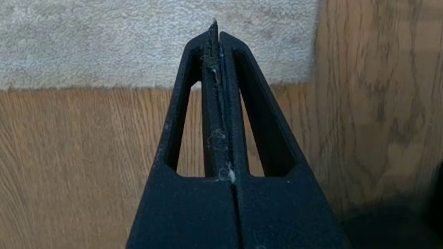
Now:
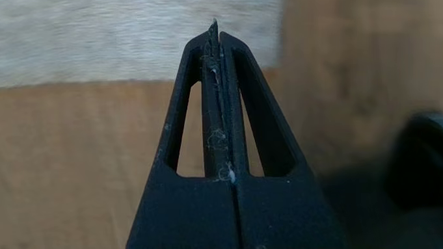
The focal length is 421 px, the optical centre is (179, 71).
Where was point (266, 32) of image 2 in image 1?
[298, 42]
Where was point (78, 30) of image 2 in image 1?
[107, 32]
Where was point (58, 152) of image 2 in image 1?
[78, 162]
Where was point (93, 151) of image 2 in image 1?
[113, 163]
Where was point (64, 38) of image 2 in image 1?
[92, 39]
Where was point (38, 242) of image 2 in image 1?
out of view
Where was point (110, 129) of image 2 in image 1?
[132, 140]
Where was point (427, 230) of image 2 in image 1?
out of view
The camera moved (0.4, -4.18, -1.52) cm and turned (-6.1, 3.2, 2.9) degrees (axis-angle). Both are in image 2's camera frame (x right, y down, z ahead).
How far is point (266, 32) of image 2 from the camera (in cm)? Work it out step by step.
Match in image 1: (298, 42)
Lens distortion: small
Corrected for the turn = (298, 42) rotated by (6.1, -3.2, -2.9) degrees = (272, -8)
Parallax in y = -8 - 32 = -40 px
Pixels from centre = -8 - 71 = -79 px
Depth = (focal length × move down - pixels from centre × move ahead) / parallax = (421 × (-4.18) - (-79) × (-1.52)) / (-40) = (-1759.78 - 120.08) / (-40) = -1879.86 / (-40) = 47.0 cm
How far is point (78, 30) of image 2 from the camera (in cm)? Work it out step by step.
Match in image 1: (107, 32)
Lens distortion: small
Corrected for the turn = (107, 32) rotated by (6.1, -3.2, -2.9) degrees = (78, -10)
Parallax in y = -10 - 30 = -40 px
Pixels from centre = -10 - 71 = -81 px
Depth = (focal length × move down - pixels from centre × move ahead) / parallax = (421 × (-4.18) - (-81) × (-1.52)) / (-40) = (-1759.78 - 123.12) / (-40) = -1882.9 / (-40) = 47.1 cm
